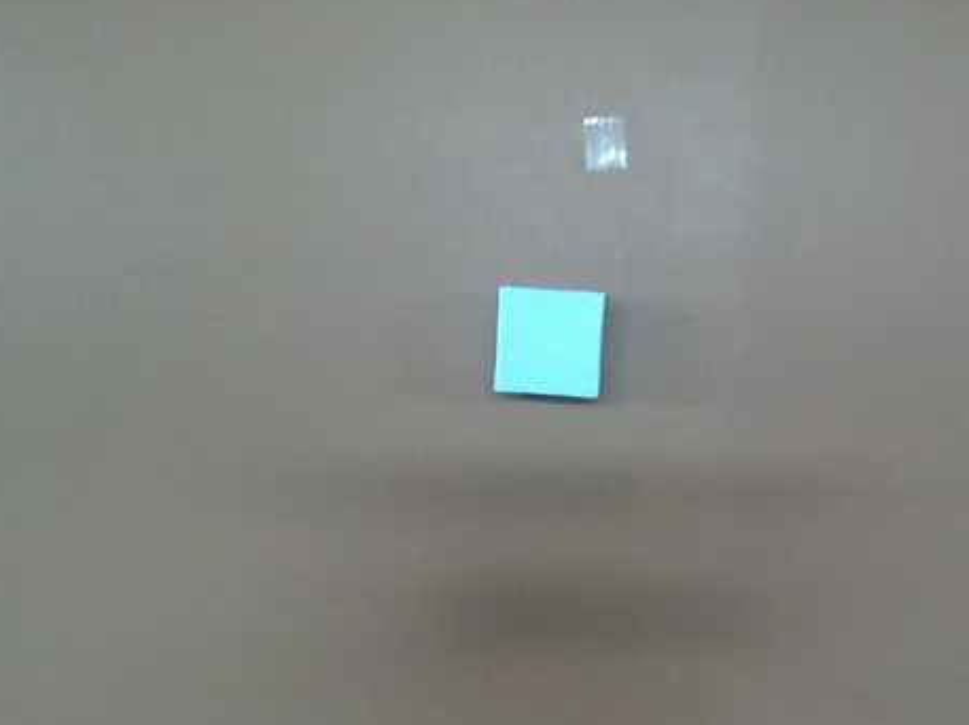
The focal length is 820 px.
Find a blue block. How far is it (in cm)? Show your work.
Location: (548, 350)
Edges: (546, 396), (552, 290)
Span in pixels = sqrt((552 - 546)^2 + (396 - 290)^2) = 106 px
Physical span: about 6.1 cm
Distance from the camera = focal length * physical span / span in pixels = 820 * 6.1 / 106 = 47.2 cm
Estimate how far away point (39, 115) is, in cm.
50.2
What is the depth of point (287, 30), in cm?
49.0
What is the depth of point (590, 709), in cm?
58.3
